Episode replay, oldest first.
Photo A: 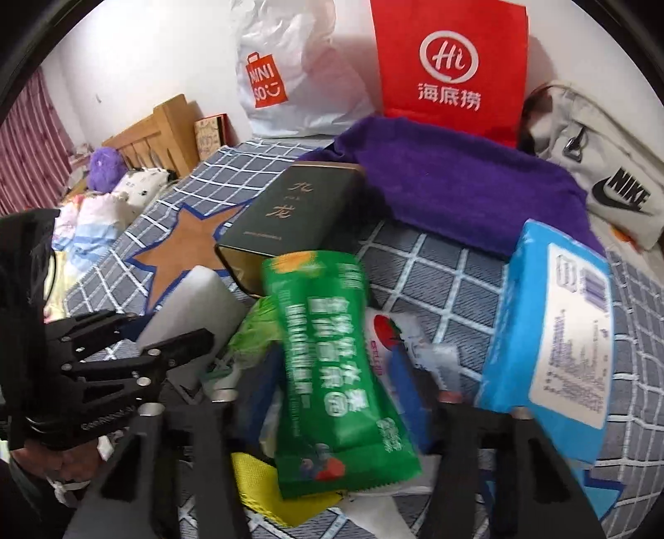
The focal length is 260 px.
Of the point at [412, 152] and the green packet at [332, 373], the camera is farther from the point at [412, 152].
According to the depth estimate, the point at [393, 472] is 3 inches from the camera.
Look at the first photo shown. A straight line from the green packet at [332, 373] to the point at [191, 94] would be 39 inches long.
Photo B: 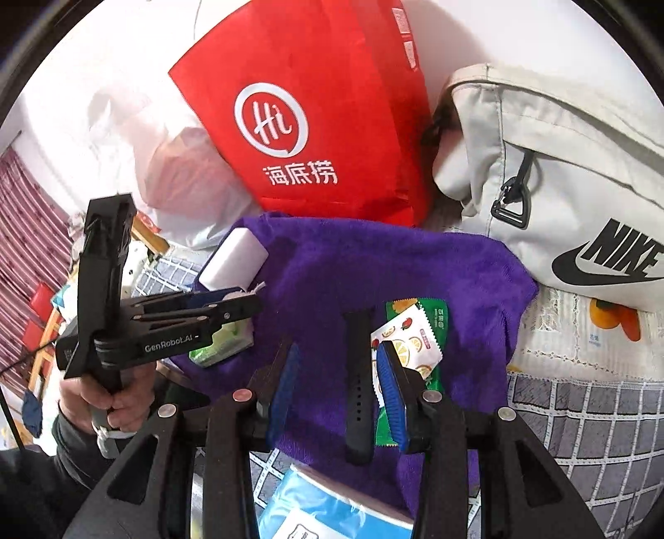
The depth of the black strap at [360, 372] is 8 inches.
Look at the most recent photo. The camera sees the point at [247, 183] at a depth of 12 inches.
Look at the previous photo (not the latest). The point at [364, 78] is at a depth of 14 inches.
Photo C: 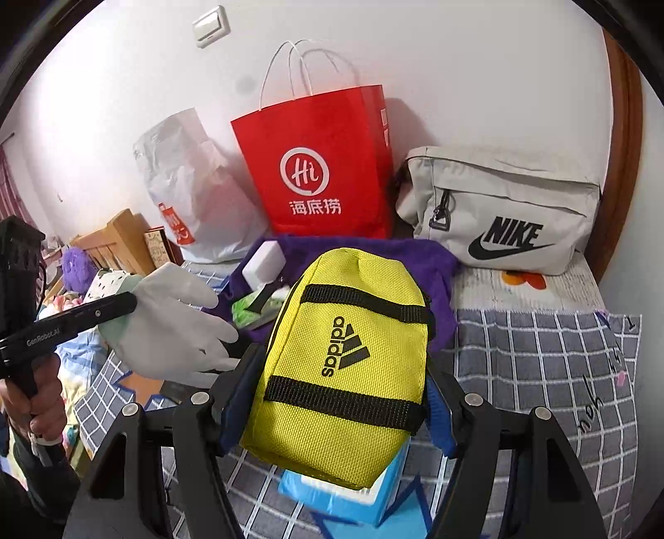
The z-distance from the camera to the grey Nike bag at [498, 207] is 12 inches.
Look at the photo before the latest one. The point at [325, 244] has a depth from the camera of 11 inches.
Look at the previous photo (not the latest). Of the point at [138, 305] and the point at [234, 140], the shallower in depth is the point at [138, 305].
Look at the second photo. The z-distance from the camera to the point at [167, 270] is 16 inches.
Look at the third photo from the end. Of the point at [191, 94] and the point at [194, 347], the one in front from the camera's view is the point at [194, 347].
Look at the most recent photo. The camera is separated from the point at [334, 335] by 4 inches.
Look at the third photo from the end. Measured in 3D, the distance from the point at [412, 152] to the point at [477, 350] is 11 inches.
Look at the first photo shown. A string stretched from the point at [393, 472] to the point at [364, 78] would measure 20 inches.
